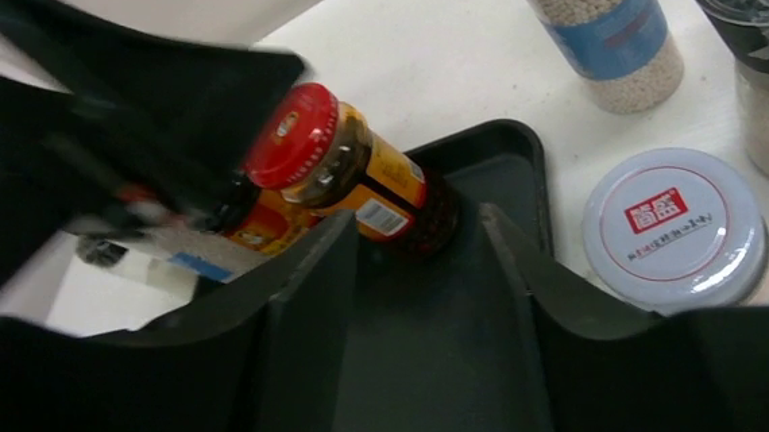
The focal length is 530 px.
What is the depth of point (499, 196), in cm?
35.8
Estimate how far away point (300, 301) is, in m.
0.09
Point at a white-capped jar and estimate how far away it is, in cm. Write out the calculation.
Location: (676, 226)
Edges: (585, 243), (762, 216)
Apparent size = sqrt((762 - 585)^2 + (243 - 216)^2) = 179 px
True size: about 6.0 cm
Depth = focal length * true size / apparent size = 530 * 6.0 / 179 = 17.8 cm
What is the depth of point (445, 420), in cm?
30.3
